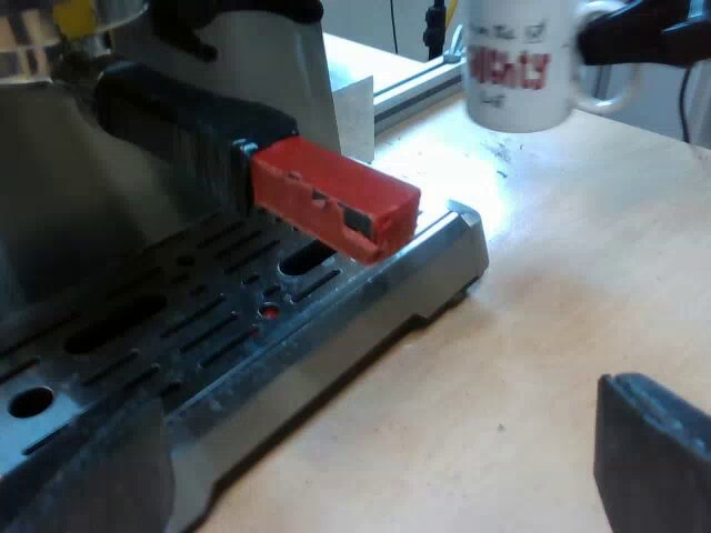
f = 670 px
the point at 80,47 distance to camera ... 0.230 m
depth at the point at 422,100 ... 0.669 m
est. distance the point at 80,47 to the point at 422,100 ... 0.476 m
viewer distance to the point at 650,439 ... 0.099 m
